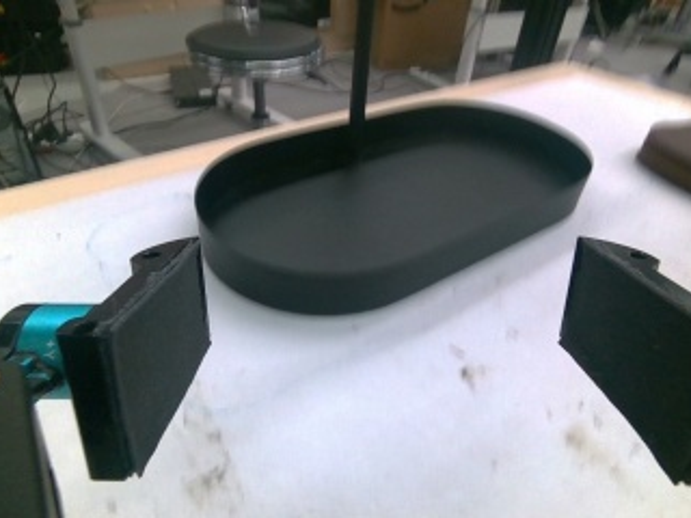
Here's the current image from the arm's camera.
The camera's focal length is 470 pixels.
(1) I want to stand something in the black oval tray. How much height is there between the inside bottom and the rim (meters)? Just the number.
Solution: 0.028
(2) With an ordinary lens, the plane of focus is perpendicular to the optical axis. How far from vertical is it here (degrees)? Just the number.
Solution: 39
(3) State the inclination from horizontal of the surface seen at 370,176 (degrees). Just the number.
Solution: 1
